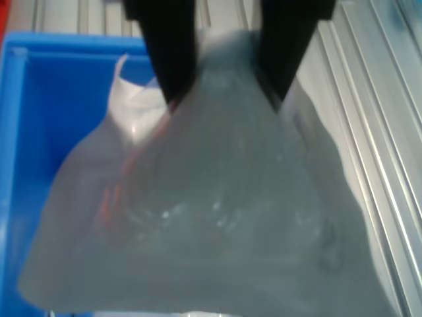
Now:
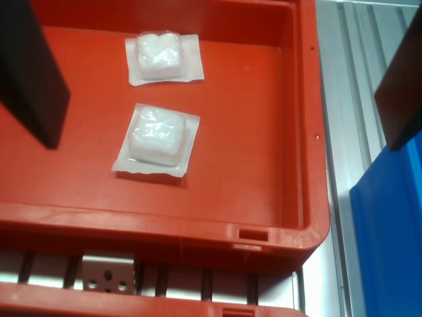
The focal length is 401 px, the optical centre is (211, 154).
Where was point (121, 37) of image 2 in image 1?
out of view
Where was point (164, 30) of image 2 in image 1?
out of view
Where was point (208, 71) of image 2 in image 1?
out of view
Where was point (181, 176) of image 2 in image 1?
out of view
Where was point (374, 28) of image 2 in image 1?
out of view
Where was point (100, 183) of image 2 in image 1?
out of view
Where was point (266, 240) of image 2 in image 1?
out of view
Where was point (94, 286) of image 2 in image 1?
out of view
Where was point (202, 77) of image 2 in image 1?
out of view
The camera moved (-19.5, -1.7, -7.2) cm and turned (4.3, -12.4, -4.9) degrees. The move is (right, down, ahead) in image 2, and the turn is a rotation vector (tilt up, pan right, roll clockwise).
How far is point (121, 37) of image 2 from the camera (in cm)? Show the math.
Match in image 1: out of view, so can't triangulate
Depth: about 49.3 cm
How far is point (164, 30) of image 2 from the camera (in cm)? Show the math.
Match in image 1: out of view, so can't triangulate
Depth: about 48.8 cm
